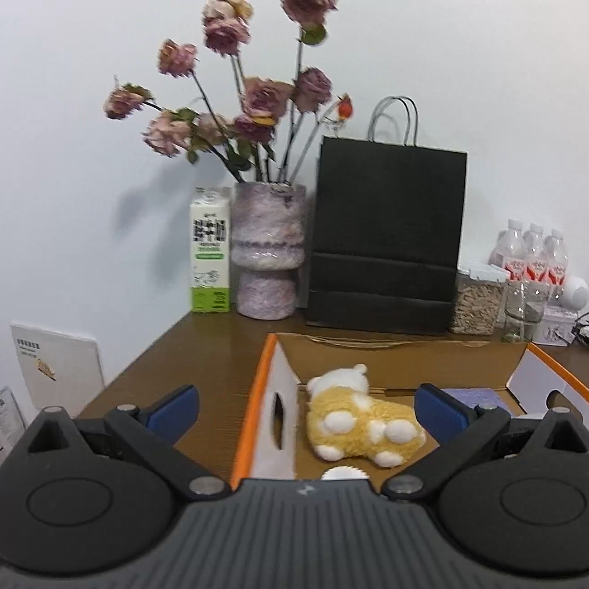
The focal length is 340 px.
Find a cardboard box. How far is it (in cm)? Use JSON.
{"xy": [273, 448], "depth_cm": 22.9}
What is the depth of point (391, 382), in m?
0.385
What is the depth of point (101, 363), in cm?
81.3
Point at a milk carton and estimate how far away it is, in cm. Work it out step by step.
Location: (210, 205)
Edge pixels: (190, 250), (229, 250)
Span in the image = 229 - 190 = 39 px
Physical span: about 7.1 cm
Depth = focal length * physical span / span in the image = 340 * 7.1 / 39 = 61.9 cm
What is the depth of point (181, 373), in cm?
40.8
